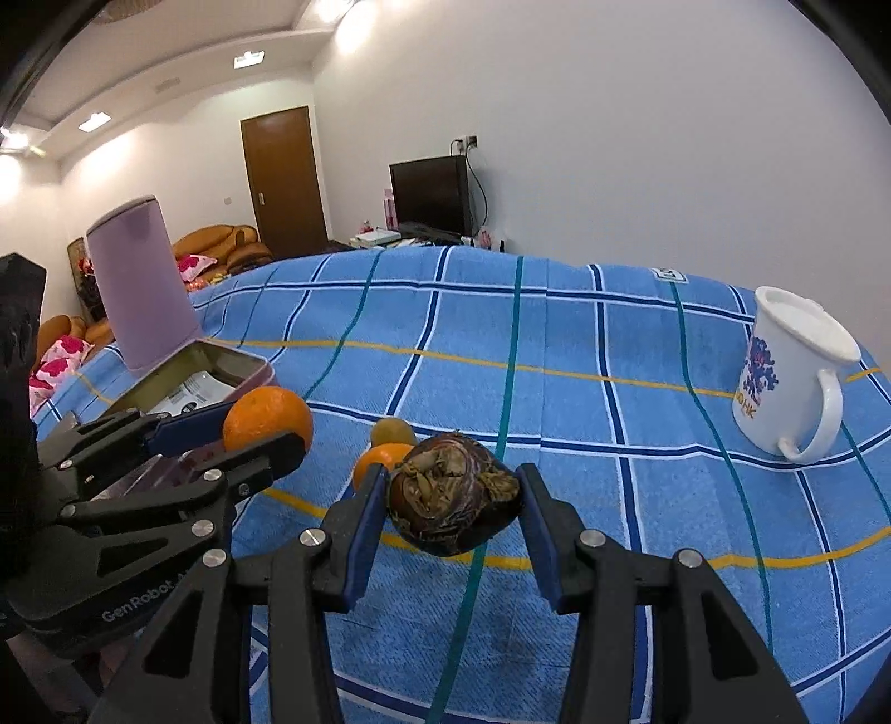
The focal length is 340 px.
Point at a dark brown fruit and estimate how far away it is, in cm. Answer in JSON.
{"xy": [453, 496], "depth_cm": 9.9}
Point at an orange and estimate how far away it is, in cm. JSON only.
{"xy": [261, 413], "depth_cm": 13.5}
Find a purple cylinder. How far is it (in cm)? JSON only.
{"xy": [162, 312], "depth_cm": 32.3}
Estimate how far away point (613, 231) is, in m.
1.107
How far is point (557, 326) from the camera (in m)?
0.281
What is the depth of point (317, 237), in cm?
391.2
